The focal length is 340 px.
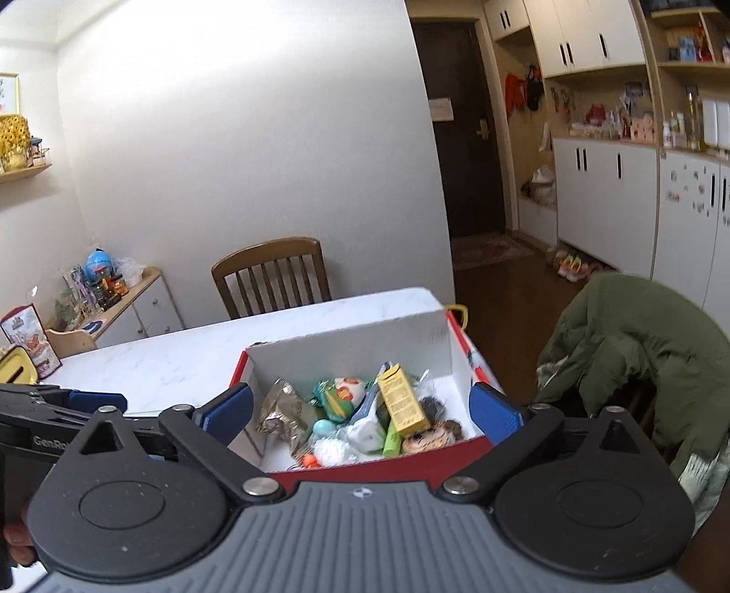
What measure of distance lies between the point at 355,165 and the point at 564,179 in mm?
1697

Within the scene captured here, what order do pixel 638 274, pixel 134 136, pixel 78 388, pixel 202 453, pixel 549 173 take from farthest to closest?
pixel 549 173
pixel 638 274
pixel 134 136
pixel 78 388
pixel 202 453

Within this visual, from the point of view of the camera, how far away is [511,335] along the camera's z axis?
5.696ft

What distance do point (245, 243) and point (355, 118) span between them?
2.241ft

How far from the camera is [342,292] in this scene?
1.511m

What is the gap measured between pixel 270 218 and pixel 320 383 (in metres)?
1.050

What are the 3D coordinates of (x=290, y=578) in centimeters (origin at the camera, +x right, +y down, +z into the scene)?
(-1.0, 3.8, 3.5)

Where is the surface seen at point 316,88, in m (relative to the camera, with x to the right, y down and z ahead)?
(-0.177, -0.843, 1.136)

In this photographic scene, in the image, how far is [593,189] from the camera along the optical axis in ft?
5.745

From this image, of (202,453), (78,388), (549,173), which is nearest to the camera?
(202,453)

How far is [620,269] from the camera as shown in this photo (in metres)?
1.696

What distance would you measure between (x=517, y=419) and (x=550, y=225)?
2834 millimetres

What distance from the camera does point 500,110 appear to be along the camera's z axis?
249.5 cm

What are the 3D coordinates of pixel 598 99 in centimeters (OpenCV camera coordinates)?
(168.3, -145.7, 165.9)

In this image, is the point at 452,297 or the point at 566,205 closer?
the point at 452,297

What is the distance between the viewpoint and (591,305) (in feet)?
2.023

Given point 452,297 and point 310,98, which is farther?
point 452,297

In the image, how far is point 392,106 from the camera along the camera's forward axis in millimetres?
1196

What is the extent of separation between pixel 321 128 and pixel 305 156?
12.9 centimetres

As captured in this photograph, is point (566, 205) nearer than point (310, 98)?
No

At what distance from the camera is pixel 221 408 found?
0.099 meters

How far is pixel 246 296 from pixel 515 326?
56.18 inches

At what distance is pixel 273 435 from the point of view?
426 mm
